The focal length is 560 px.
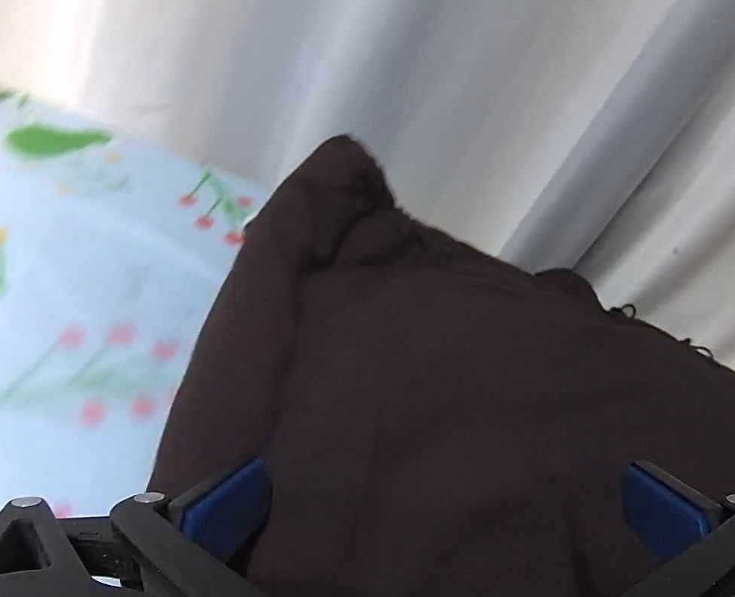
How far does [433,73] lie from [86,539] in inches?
16.48

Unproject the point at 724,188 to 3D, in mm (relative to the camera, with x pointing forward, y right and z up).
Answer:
(442, 325, 109)

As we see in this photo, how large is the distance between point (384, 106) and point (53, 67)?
320 millimetres

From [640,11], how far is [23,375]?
0.46 meters

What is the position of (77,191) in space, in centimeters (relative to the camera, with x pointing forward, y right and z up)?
(33.0, -19.0, 7.1)

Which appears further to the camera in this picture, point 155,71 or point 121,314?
point 155,71

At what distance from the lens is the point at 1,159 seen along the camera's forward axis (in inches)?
12.90

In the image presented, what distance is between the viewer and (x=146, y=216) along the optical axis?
1.100ft

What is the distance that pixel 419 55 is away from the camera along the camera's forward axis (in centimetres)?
41.8

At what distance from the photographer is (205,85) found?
0.45 meters

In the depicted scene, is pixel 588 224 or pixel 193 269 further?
pixel 588 224

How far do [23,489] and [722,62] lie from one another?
0.54 m

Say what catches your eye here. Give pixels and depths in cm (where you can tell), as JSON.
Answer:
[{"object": "white curtain", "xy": [517, 20], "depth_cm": 38.9}, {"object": "dark garment", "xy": [479, 405]}]

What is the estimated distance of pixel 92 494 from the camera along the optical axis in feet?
0.57

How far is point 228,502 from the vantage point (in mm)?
115

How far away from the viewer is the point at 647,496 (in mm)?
111

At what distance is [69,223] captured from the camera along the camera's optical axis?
0.30m

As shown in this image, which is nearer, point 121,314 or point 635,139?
point 121,314
